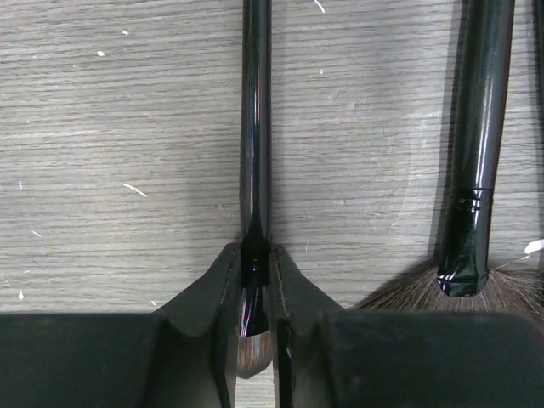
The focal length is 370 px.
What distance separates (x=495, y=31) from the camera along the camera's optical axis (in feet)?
0.381

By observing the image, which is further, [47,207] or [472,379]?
[47,207]

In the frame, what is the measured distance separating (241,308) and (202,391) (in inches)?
3.02

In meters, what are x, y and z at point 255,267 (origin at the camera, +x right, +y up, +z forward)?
(-0.006, -0.023, 0.136)

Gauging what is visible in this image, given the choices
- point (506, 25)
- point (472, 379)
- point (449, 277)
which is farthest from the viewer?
point (449, 277)

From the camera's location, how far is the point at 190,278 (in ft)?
0.509

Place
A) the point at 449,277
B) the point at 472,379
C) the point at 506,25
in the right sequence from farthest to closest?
the point at 449,277, the point at 506,25, the point at 472,379

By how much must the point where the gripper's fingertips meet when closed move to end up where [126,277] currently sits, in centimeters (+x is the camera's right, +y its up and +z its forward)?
(-5.5, -1.2, 0.7)

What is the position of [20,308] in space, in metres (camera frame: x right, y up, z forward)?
(-0.115, -0.048, 0.162)

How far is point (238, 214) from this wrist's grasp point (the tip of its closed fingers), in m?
0.017

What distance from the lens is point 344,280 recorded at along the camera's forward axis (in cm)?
15.3

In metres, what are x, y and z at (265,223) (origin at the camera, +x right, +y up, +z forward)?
(-0.002, -0.007, 0.136)

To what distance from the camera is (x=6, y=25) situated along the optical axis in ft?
0.418

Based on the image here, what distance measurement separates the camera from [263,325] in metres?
0.140

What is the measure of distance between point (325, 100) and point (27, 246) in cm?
13.6

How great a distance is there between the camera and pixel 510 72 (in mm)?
129

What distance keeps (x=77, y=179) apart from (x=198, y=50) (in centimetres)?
6.9

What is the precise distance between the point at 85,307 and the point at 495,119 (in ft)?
0.582

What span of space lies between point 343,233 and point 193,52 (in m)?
0.088

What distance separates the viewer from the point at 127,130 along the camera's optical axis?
137 mm

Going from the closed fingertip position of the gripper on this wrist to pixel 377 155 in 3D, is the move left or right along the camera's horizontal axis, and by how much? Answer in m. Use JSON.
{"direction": "right", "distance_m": 0.047}

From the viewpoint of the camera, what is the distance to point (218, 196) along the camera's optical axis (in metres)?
0.144

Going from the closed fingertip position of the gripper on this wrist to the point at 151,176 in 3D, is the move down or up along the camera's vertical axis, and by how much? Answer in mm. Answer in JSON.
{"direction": "up", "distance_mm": 31}

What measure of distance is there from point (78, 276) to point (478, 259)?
0.161 m

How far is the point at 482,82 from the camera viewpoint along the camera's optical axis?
0.120 meters
